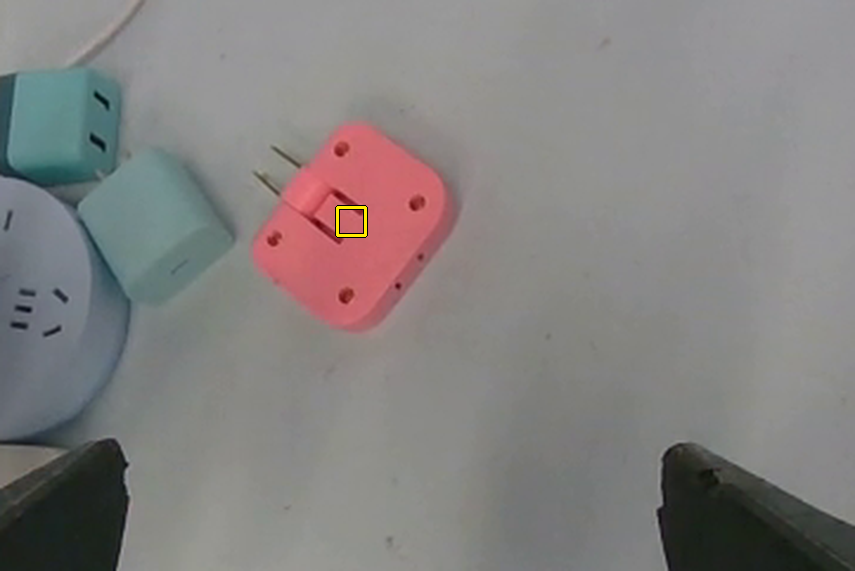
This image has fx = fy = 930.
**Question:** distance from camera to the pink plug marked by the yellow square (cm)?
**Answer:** 32.1 cm

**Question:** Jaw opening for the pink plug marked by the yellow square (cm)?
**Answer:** 5.8 cm

